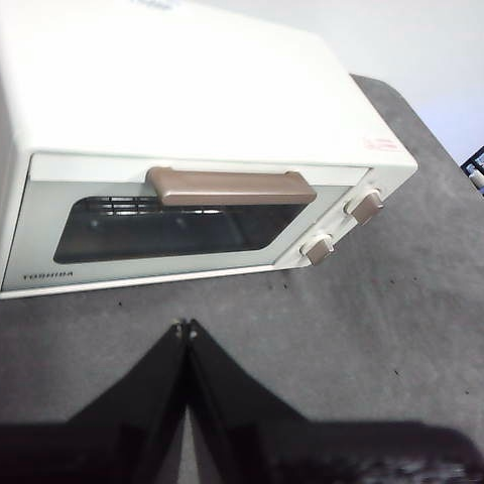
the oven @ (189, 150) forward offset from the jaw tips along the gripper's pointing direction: 20 centimetres.
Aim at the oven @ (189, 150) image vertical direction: Up.
